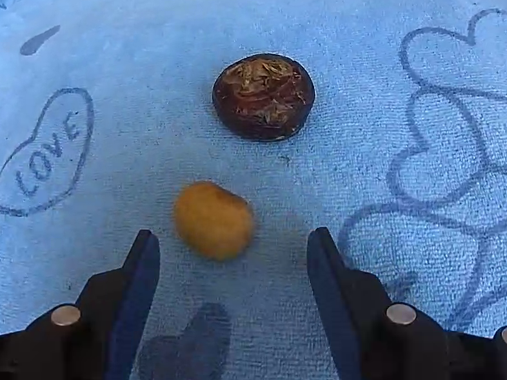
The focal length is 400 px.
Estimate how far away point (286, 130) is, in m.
0.154
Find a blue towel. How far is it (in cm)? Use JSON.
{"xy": [366, 2], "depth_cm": 20.0}
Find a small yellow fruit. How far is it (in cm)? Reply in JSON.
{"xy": [215, 220], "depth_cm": 12.6}
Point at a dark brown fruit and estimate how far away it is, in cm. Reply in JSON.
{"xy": [264, 97], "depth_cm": 15.4}
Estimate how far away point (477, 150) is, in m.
0.132
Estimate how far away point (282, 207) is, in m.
0.143
